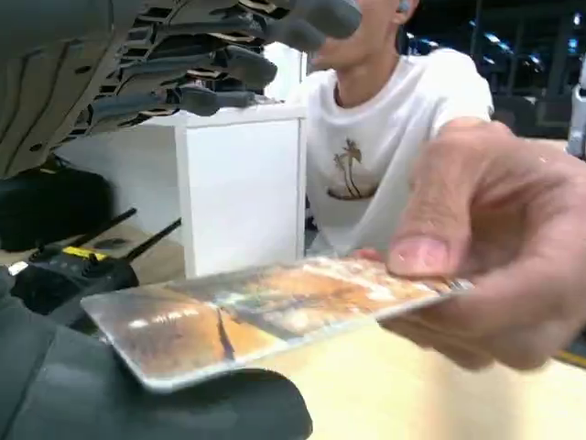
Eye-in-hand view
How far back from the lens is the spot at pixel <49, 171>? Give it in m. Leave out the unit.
0.713
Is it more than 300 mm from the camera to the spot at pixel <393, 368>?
yep
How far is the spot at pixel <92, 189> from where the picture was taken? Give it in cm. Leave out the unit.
72.7
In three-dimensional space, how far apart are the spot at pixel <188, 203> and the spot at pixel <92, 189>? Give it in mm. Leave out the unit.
454
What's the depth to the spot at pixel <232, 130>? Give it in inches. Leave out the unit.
15.6
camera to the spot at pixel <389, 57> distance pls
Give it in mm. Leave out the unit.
633
